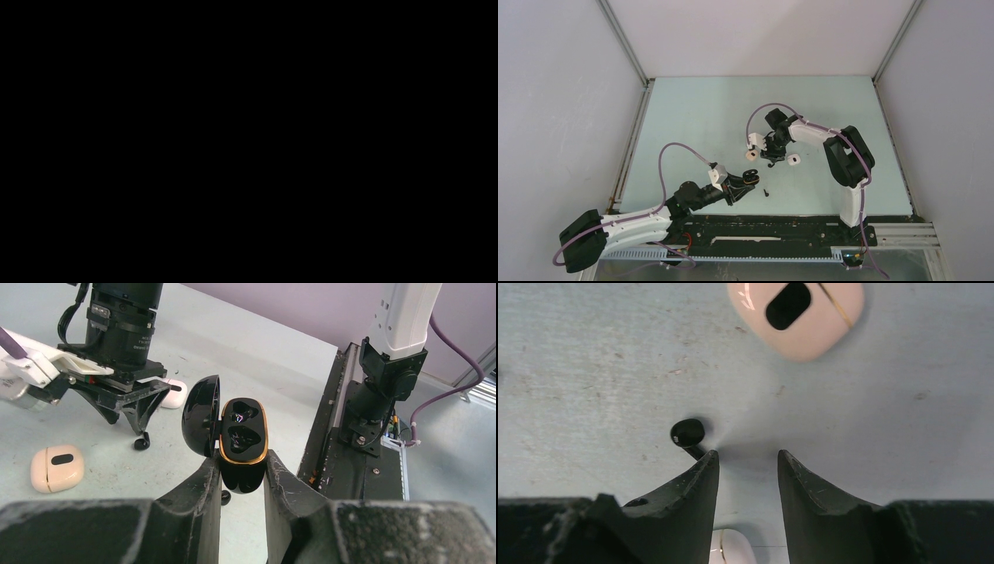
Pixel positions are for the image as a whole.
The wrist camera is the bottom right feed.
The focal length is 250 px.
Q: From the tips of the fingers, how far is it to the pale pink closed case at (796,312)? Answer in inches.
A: around 3.3 in
